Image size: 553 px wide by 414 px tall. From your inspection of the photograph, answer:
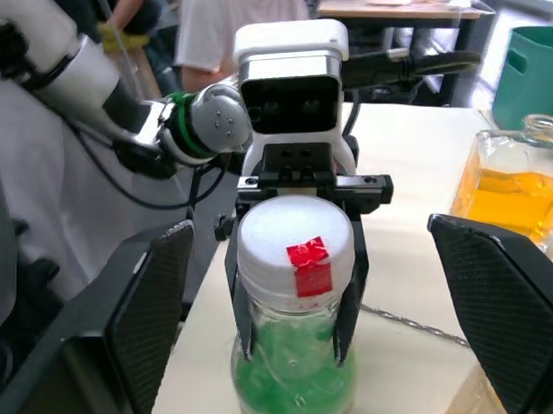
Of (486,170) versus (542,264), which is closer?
(542,264)

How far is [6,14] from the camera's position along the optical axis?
23.9 centimetres

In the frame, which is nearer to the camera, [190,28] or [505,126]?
[505,126]

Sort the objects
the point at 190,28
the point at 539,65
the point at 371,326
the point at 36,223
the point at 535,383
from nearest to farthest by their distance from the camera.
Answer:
the point at 535,383, the point at 371,326, the point at 539,65, the point at 36,223, the point at 190,28

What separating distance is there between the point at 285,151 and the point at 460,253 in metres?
0.108

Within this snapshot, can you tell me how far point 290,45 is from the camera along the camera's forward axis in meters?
0.138

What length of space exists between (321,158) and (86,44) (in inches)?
9.60

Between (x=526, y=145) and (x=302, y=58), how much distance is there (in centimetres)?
28.5

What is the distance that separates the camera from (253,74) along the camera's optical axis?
5.37 inches

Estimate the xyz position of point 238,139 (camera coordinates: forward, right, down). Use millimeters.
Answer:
(298, -32, -58)

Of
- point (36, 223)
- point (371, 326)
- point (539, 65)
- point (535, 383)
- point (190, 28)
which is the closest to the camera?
point (535, 383)

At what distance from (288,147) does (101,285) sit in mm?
128

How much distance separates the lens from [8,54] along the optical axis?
24.9cm

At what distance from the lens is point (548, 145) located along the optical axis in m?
0.315

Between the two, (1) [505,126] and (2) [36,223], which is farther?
(2) [36,223]

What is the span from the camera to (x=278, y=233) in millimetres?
109

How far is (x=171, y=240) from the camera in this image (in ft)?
0.275

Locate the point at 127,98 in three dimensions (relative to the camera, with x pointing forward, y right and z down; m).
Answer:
(0.334, -0.142, -0.104)

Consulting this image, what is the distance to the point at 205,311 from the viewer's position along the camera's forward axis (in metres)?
0.311

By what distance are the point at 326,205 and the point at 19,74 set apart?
10.78 inches

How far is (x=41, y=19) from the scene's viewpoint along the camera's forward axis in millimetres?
255

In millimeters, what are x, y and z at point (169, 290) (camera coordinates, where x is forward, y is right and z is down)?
(80, -24, 19)

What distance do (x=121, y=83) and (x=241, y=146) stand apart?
134mm
